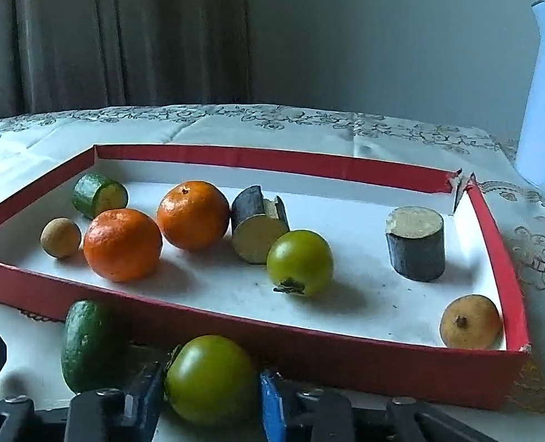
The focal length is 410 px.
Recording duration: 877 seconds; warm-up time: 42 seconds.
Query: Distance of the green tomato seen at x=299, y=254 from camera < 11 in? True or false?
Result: True.
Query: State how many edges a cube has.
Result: Twelve edges
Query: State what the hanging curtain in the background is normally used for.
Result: Covering a window
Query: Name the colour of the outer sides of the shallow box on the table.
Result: The outer sides of the box are red.
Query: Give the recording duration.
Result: The recording duration is 877 seconds.
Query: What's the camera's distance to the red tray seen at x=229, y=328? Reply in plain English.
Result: The distance from the camera to the red tray seen at x=229, y=328 is 6.0 in.
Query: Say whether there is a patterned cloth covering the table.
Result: Yes, a cloth with a decorative pattern covers the table.
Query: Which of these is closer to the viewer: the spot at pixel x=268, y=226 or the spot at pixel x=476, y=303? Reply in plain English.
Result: Comparing how far the spot at pixel x=268, y=226 and the spot at pixel x=476, y=303 are from the camera, the nearer is the spot at pixel x=476, y=303.
